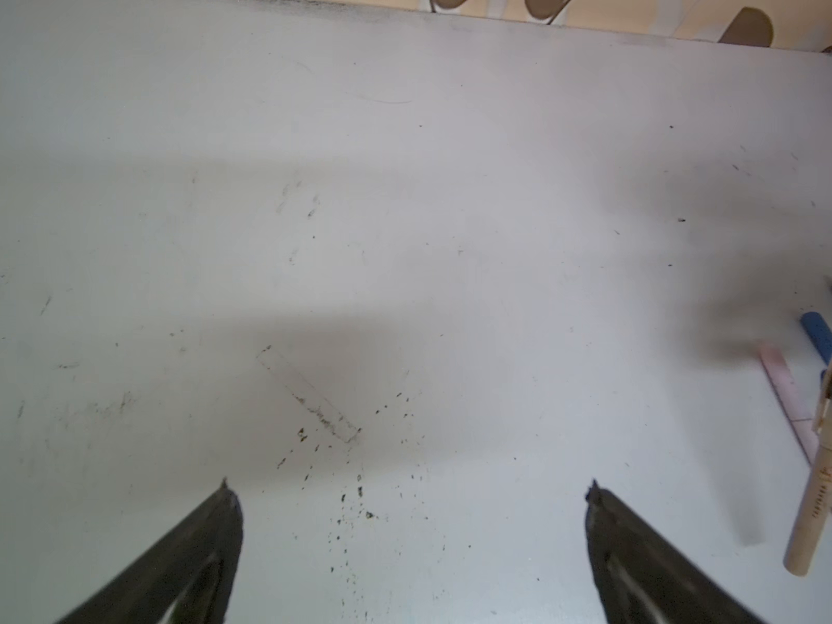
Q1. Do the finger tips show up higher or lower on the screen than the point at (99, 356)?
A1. Lower

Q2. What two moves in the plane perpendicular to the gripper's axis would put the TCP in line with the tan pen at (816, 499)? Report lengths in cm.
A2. 23.1 centimetres to the right, then 9.1 centimetres down

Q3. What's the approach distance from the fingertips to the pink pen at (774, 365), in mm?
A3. 179 millimetres

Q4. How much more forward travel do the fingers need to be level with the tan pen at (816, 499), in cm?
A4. 6.9 centimetres

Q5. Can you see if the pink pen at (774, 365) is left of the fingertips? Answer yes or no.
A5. No

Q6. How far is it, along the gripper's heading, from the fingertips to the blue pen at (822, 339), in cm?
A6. 19.8 centimetres

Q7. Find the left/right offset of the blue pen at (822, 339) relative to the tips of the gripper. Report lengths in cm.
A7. 36.3 centimetres to the right

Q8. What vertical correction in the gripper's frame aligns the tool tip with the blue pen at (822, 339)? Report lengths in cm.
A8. 7.0 centimetres down

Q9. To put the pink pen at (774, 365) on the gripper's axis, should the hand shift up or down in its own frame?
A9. Down

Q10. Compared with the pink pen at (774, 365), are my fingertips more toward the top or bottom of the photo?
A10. Bottom

